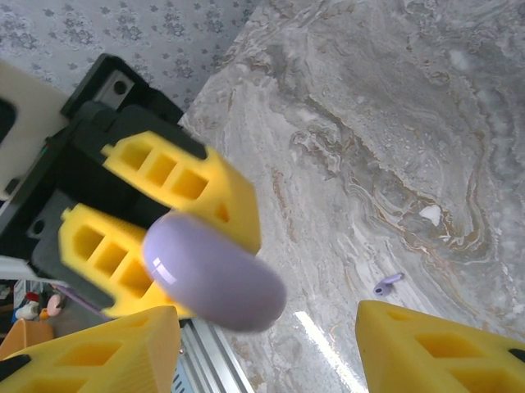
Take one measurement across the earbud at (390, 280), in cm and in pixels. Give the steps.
Actual span ≈ 3.2 cm
Edge pixels: (377, 295), (399, 272)
Span in the image = √((399 − 377)² + (295 − 272)²) = 32 px
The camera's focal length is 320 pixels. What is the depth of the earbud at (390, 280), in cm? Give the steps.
Depth = focal length × actual span ÷ span in the image = 320 × 3.2 ÷ 32 = 32.0 cm
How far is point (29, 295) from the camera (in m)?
0.788
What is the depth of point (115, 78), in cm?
14.7
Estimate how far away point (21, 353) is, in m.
0.067
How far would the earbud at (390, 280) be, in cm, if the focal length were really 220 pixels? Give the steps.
Depth = focal length × actual span ÷ span in the image = 220 × 3.2 ÷ 32 = 22.0 cm
